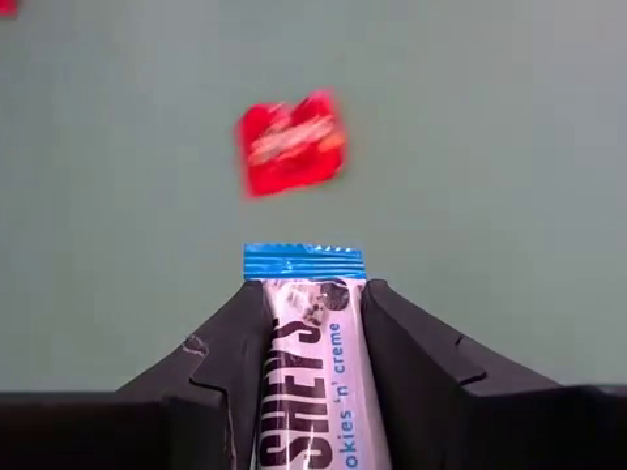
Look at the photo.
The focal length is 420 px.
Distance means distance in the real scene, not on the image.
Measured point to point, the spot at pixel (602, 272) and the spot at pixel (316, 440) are 31.2 centimeters apart.
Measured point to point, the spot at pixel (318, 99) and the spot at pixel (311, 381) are 29.3 centimeters apart.
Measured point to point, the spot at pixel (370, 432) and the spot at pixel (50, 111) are 39.6 centimeters apart.
